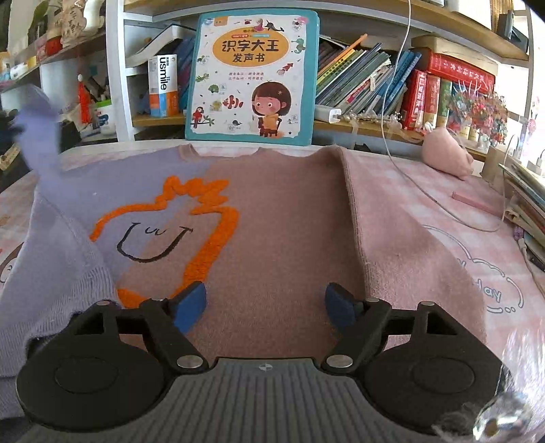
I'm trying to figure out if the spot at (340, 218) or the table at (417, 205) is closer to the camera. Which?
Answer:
The spot at (340, 218).
